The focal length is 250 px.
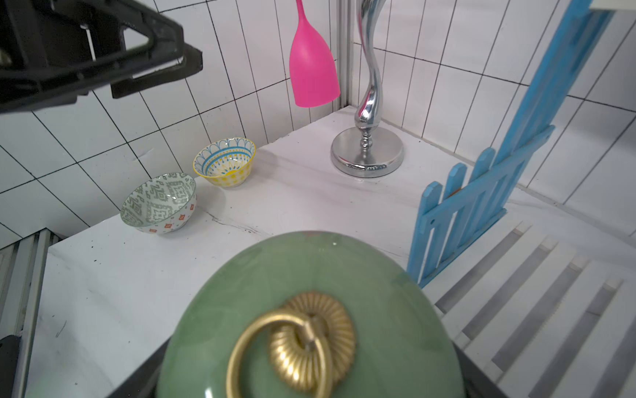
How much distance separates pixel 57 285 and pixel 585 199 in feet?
2.72

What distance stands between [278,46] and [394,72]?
0.27 meters

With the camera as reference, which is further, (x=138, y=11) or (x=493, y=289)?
(x=493, y=289)

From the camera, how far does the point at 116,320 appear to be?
0.32 m

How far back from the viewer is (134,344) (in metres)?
0.30

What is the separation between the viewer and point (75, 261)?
0.40m

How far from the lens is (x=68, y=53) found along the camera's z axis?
13.1 centimetres

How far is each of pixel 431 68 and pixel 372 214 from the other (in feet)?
1.02

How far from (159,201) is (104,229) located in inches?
4.33

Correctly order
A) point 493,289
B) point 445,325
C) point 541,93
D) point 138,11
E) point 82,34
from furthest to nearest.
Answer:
1. point 493,289
2. point 445,325
3. point 541,93
4. point 82,34
5. point 138,11

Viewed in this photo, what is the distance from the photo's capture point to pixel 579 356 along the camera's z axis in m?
0.26

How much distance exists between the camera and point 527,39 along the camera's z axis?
1.228 feet

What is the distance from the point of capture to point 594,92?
35.4cm

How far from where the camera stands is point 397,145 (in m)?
0.51

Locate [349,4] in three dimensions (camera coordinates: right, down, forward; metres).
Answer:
(0.067, -0.393, 0.527)

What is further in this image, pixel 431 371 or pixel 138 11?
pixel 138 11

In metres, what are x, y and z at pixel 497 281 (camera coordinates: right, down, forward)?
(0.224, 0.096, 0.317)

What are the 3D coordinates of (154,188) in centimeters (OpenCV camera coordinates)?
(-30.2, -1.8, 44.3)

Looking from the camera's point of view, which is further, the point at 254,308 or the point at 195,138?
the point at 195,138

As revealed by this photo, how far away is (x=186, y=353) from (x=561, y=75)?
0.33 m

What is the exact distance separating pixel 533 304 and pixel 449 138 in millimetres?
332

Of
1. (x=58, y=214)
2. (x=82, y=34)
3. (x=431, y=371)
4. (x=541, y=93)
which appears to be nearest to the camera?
(x=431, y=371)

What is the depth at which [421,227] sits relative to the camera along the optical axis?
0.22m
